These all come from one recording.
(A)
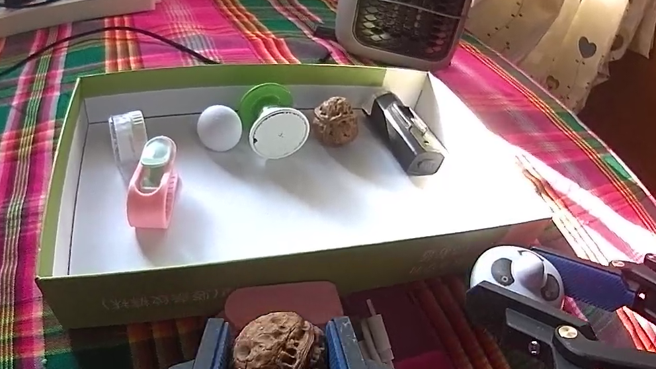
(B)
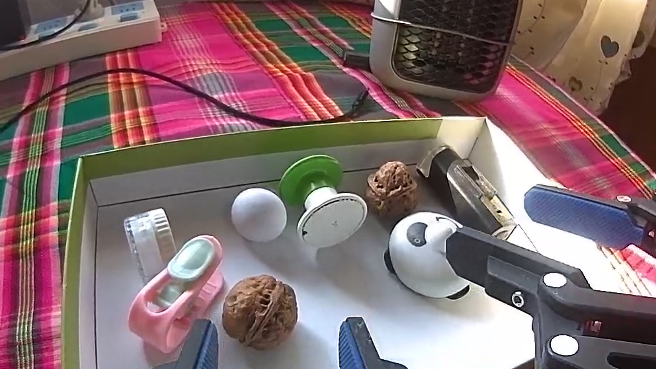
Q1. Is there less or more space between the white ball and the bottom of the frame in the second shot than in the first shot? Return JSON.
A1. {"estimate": "less"}

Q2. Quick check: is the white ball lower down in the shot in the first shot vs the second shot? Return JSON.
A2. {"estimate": "no"}

